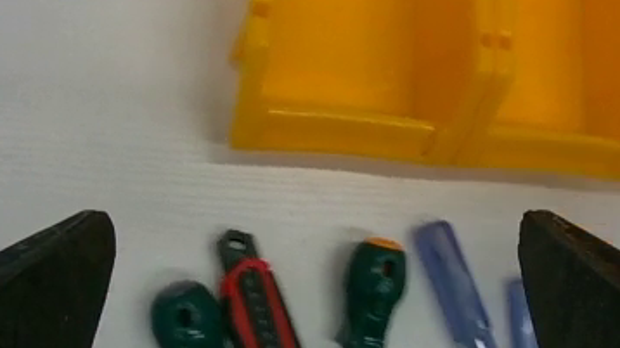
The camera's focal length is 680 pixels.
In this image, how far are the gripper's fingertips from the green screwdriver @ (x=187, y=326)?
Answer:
0.184 meters
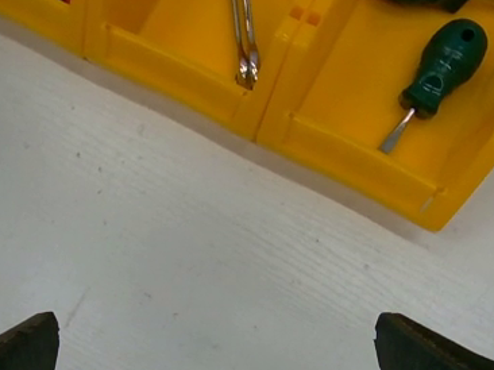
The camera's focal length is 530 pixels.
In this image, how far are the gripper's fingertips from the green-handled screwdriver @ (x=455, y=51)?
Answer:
0.255 meters
